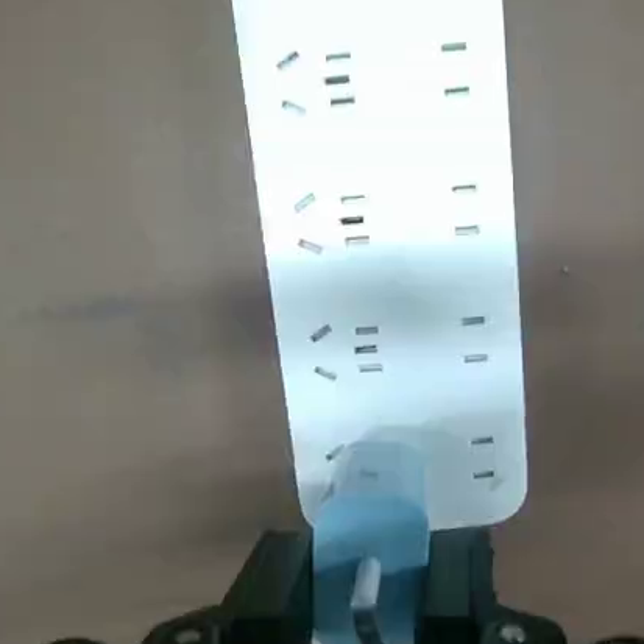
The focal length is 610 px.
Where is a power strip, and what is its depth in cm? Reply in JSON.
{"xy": [390, 226], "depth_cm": 19.0}
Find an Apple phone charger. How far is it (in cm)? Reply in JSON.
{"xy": [371, 507], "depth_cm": 13.2}
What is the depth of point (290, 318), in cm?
19.6
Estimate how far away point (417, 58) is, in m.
0.181
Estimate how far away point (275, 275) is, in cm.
19.3
